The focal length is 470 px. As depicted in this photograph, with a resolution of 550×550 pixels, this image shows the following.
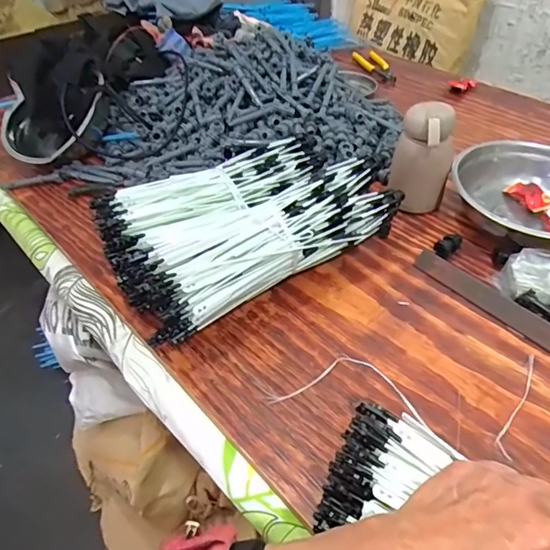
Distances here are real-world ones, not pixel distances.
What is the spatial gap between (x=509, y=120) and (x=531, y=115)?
0.068 metres

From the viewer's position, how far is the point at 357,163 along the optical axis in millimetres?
580

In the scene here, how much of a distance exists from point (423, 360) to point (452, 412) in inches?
2.53

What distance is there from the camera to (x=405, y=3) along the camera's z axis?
203.7 centimetres

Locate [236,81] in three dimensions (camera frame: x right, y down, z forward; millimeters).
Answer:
(-69, -350, 852)

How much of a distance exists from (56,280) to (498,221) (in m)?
0.619

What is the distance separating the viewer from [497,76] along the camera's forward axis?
193.2 centimetres

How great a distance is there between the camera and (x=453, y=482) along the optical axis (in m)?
0.313

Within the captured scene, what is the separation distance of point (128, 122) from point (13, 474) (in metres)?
1.220

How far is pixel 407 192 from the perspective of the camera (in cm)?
66.8

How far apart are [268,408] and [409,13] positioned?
208.2 cm

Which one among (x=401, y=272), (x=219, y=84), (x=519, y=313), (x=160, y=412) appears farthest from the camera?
(x=219, y=84)

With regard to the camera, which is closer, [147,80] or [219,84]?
[219,84]

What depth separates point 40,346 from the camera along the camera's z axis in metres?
1.526

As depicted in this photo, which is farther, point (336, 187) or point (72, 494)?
point (72, 494)

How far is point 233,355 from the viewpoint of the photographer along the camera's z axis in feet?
1.727

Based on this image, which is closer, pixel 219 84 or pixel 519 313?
pixel 519 313

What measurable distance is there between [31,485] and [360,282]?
146.7 centimetres

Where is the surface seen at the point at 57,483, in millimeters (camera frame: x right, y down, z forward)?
(-736, 705, 1594)

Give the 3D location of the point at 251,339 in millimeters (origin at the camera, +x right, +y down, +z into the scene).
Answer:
(-27, 74, 540)

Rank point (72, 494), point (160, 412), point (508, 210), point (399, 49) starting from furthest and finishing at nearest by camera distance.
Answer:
point (399, 49) > point (72, 494) > point (508, 210) > point (160, 412)

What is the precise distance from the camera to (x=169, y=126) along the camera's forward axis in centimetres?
85.8

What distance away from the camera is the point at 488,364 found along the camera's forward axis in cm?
50.6
